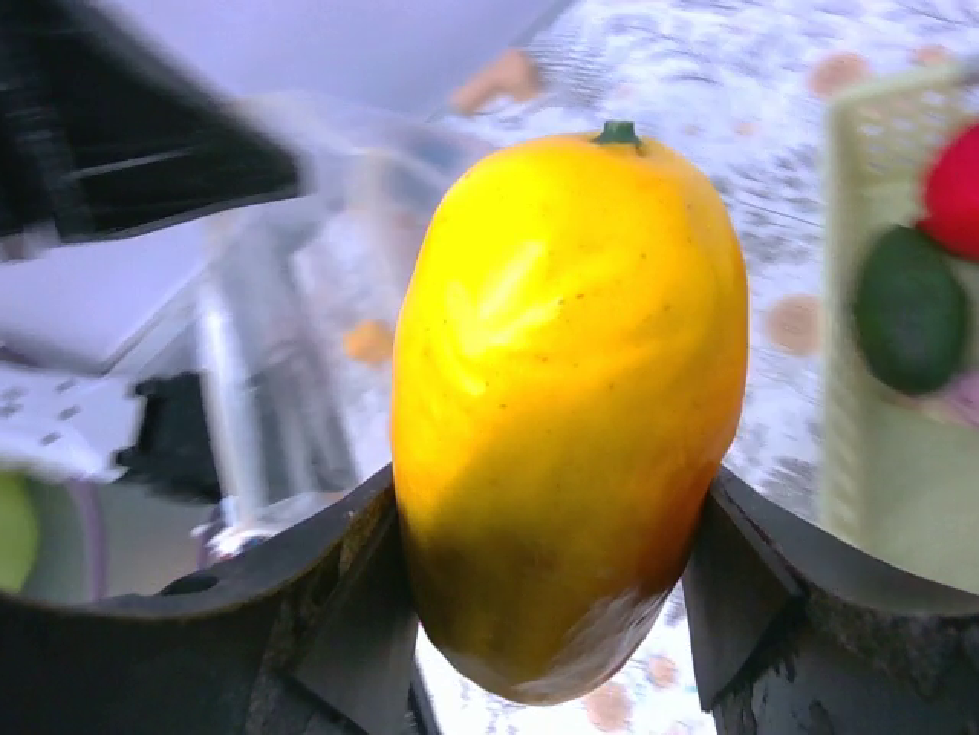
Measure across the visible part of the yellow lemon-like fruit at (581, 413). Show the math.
True span ≈ 5.1 cm
Edges: (392, 413), (739, 413)
Apparent span = 739 - 392 = 347 px
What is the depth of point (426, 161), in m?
0.595
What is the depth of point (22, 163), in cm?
18.9
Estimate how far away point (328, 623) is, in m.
0.078
